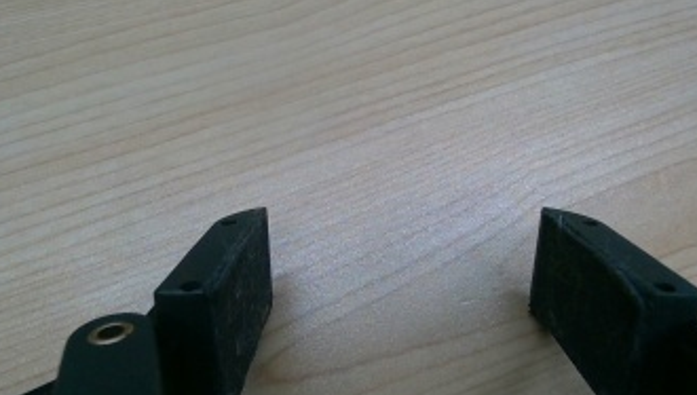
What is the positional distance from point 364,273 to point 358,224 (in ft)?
0.045

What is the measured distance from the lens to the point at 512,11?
0.164 m

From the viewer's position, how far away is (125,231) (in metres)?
0.120

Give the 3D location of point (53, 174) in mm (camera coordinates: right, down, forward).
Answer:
(-83, -6, 130)

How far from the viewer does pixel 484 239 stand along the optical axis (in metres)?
0.117

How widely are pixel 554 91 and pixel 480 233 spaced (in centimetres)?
5.8

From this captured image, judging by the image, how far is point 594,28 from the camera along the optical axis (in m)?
0.159

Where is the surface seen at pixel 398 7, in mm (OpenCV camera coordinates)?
(18, -68, 166)

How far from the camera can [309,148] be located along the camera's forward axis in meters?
0.133

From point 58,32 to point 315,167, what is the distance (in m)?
0.108

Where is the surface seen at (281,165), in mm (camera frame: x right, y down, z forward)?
(-19, -9, 130)

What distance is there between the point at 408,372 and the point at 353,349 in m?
0.013

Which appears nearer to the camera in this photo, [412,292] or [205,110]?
[412,292]

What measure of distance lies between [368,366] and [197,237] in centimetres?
5.4

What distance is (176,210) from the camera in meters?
0.123

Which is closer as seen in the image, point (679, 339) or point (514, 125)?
point (679, 339)

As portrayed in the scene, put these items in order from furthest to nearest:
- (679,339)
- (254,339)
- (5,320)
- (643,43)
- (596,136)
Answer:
(643,43) → (596,136) → (5,320) → (254,339) → (679,339)

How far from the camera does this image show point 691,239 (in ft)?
0.379

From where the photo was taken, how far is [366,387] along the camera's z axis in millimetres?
99

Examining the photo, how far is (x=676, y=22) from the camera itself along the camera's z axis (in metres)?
0.160

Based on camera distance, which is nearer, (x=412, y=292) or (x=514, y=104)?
(x=412, y=292)

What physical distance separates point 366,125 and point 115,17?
0.101 metres

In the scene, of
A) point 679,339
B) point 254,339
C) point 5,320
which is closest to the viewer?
point 679,339
